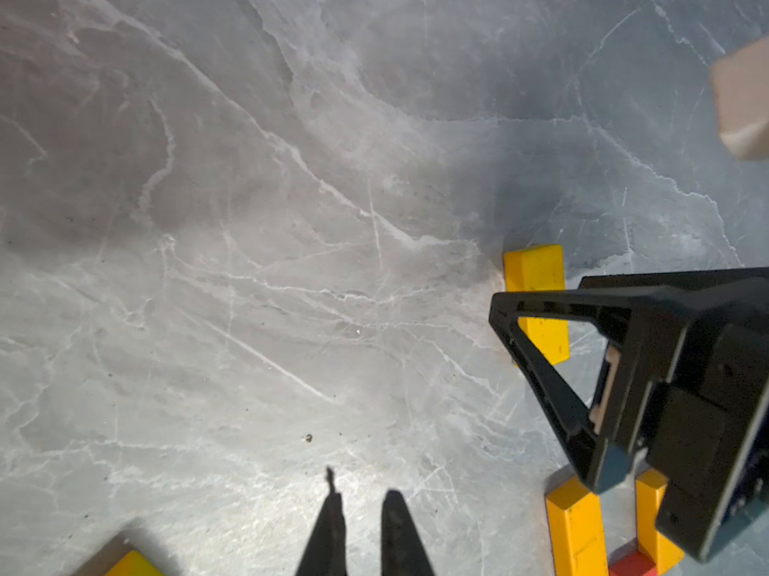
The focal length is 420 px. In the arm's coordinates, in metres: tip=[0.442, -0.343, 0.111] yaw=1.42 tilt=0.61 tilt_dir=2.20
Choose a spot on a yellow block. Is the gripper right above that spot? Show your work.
Yellow block: at (575, 511)
Spot straight below the gripper: (272, 395)
Error right in the picture ~ 0.171 m
Error up in the picture ~ -0.085 m
Picture right, in the arm's axes = (cos(yaw), sin(yaw)) = (cos(1.42), sin(1.42)) = (0.150, 0.989)
Picture up, in the arm's axes = (-sin(yaw), cos(yaw)) = (-0.989, 0.150)
Move = error right * picture right + error up * picture up = 0.171 * (0.150, 0.989) + (-0.085) * (-0.989, 0.150) = (0.110, 0.156) m
Goal = tip + move = (0.442, -0.343) + (0.110, 0.156) = (0.552, -0.187) m
Distance to move = sqrt(0.110**2 + 0.156**2) = 0.191 m
Lined up (within 0.02 m)? 0.191 >= 0.02, so no
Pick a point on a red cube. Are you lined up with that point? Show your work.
Red cube: at (634, 574)
Spot straight below the gripper: (272, 395)
Error right in the picture ~ 0.238 m
Error up in the picture ~ -0.147 m
Picture right, in the arm's axes = (cos(yaw), sin(yaw)) = (cos(1.42), sin(1.42)) = (0.150, 0.989)
Picture up, in the arm's axes = (-sin(yaw), cos(yaw)) = (-0.989, 0.150)
Move = error right * picture right + error up * picture up = 0.238 * (0.150, 0.989) + (-0.147) * (-0.989, 0.150) = (0.181, 0.213) m
Goal = tip + move = (0.442, -0.343) + (0.181, 0.213) = (0.623, -0.130) m
Distance to move = sqrt(0.181**2 + 0.213**2) = 0.280 m
Lined up (within 0.02 m)? 0.280 >= 0.02, so no
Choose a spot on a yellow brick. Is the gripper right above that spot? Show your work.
Yellow brick: at (533, 265)
Spot straight below the gripper: (272, 395)
Error right in the picture ~ 0.130 m
Error up in the picture ~ 0.049 m
Picture right, in the arm's axes = (cos(yaw), sin(yaw)) = (cos(1.42), sin(1.42)) = (0.150, 0.989)
Picture up, in the arm's axes = (-sin(yaw), cos(yaw)) = (-0.989, 0.150)
Move = error right * picture right + error up * picture up = 0.130 * (0.150, 0.989) + 0.049 * (-0.989, 0.150) = (-0.029, 0.136) m
Goal = tip + move = (0.442, -0.343) + (-0.029, 0.136) = (0.413, -0.207) m
Distance to move = sqrt((-0.029)**2 + 0.136**2) = 0.139 m
Lined up (within 0.02 m)? 0.139 >= 0.02, so no
